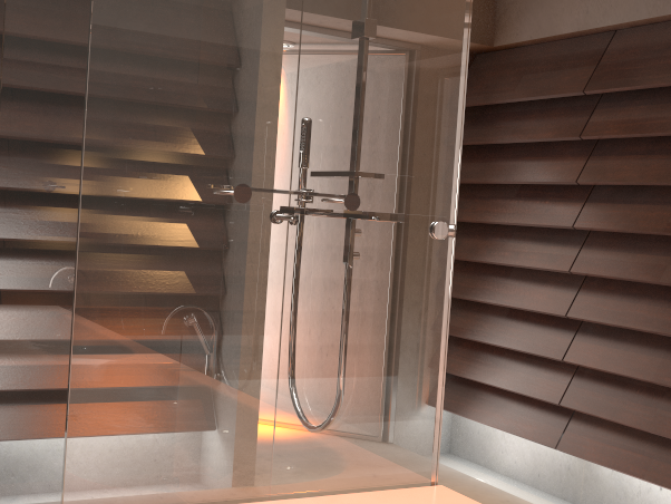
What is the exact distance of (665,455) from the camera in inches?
148

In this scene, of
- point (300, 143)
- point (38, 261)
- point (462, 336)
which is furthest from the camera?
point (462, 336)

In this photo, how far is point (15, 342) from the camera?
108 inches

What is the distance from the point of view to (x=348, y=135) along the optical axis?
220cm

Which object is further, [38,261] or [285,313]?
[38,261]

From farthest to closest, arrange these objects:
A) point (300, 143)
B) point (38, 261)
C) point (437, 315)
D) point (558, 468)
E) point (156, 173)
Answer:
point (558, 468) > point (38, 261) > point (437, 315) > point (300, 143) > point (156, 173)

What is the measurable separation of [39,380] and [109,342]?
0.92 m

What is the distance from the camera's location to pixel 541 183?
4376 millimetres

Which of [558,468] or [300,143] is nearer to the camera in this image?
[300,143]

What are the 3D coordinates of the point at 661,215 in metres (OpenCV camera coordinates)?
(1.26, -0.14, 3.80)

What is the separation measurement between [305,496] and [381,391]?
29 centimetres

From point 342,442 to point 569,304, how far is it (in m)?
2.21

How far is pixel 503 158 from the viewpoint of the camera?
4697 mm

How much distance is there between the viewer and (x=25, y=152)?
8.93 feet

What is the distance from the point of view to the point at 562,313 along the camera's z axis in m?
4.21

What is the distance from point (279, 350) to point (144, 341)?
306mm

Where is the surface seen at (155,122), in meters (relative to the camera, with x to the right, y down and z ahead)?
(-0.36, -0.26, 1.98)

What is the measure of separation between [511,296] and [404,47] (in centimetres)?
247

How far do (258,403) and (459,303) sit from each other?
9.70 feet

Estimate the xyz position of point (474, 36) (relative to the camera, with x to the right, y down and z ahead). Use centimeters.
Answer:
(67, -104, 476)

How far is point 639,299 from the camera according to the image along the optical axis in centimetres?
391

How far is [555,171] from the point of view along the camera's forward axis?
4.32 m
